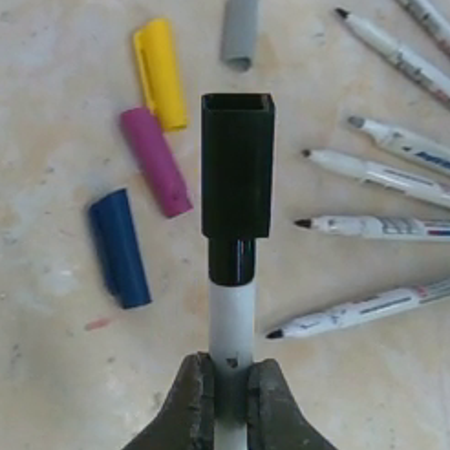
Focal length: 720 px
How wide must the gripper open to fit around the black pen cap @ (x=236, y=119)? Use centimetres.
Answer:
1.2 centimetres
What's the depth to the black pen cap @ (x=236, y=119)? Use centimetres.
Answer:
11.7 centimetres
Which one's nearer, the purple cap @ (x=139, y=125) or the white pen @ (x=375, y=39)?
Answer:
The purple cap
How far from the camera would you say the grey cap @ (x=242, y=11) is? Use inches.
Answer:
11.4 inches
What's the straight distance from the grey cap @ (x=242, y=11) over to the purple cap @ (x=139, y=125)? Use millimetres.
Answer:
73 millimetres
